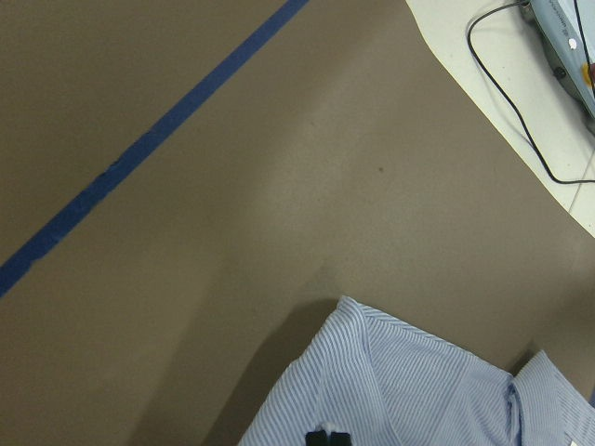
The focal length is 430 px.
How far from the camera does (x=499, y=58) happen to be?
0.557 meters

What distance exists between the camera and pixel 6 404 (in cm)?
19.2

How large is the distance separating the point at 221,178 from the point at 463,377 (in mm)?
212

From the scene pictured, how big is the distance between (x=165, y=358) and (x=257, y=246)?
7.9 centimetres

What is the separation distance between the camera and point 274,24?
289 millimetres

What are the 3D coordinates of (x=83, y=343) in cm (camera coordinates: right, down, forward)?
(-10.4, 5.7, 21.0)

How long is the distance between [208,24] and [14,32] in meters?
0.105

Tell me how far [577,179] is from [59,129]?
623 millimetres

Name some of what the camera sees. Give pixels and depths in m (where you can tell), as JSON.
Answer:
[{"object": "striped shirt", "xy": [401, 390], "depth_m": 0.274}, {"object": "black cable", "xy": [502, 92]}]

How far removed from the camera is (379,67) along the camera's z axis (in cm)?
32.3

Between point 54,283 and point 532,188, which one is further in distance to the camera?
point 532,188

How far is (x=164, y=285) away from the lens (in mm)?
230

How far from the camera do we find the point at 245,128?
0.267 m

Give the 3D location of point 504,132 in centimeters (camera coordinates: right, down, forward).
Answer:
(25.7, -11.6, 53.8)

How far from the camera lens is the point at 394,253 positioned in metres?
0.301

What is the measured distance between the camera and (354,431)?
243mm

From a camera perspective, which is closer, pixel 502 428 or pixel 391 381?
pixel 391 381

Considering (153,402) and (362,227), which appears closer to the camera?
(153,402)
